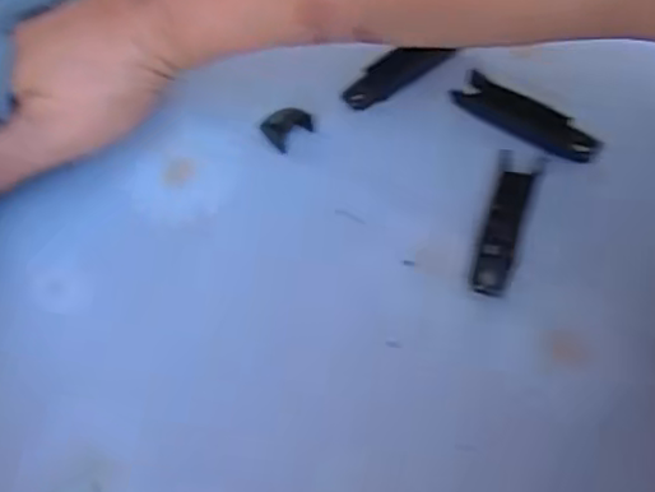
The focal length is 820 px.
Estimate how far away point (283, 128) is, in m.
0.35
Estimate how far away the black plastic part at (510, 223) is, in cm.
31.7
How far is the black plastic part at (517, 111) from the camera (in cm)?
34.4
